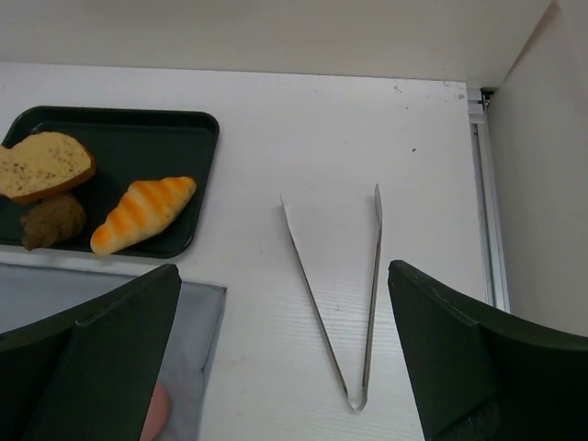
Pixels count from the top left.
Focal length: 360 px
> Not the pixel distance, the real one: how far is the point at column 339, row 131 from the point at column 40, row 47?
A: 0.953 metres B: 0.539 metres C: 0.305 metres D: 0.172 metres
B: 0.539 metres
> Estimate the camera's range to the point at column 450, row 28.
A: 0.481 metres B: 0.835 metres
A: 0.481 metres
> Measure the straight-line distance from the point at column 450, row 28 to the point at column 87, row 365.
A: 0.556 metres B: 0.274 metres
A: 0.556 metres
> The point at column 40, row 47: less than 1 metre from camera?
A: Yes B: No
A: Yes
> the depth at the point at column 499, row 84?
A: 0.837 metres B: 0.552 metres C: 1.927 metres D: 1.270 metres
B: 0.552 metres
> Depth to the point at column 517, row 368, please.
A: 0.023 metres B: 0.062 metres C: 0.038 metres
B: 0.062 metres
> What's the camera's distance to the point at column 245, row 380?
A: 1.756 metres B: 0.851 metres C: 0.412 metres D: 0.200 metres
C: 0.412 metres
